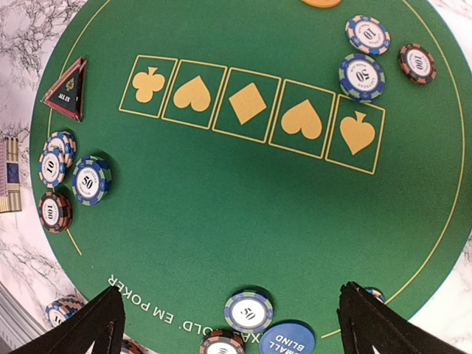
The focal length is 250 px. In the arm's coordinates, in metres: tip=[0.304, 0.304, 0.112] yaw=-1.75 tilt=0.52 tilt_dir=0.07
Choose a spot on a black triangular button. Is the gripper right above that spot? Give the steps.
Black triangular button: pixel (64, 97)
Spot straight below the gripper: (249, 248)
Offset right in the image ≈ -0.183 m
Offset up in the image ≈ 0.138 m
Image right, in the arm's axes = (cos(yaw), sin(yaw)) = (cos(-1.75), sin(-1.75)) = (-0.178, -0.984)
Image up, in the arm's axes = (-sin(yaw), cos(yaw)) = (0.984, -0.178)
Move = offset right × image right + offset up × image up = -0.183 × (-0.178, -0.984) + 0.138 × (0.984, -0.178) = (0.168, 0.156) m
New position = tip + move = (0.304, 0.304) + (0.168, 0.156) = (0.472, 0.460) m
Length of the move = √(0.168² + 0.156²) = 0.229 m
Lined up (within 0.02 m)? 0.229 ≥ 0.02, so no
